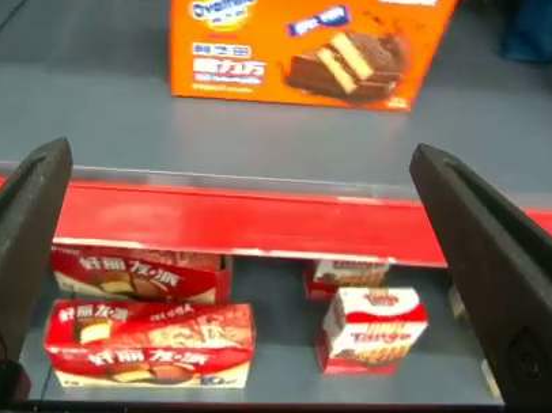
real length of the orange cake box at (120, 343)?
Answer:
about 0.24 m
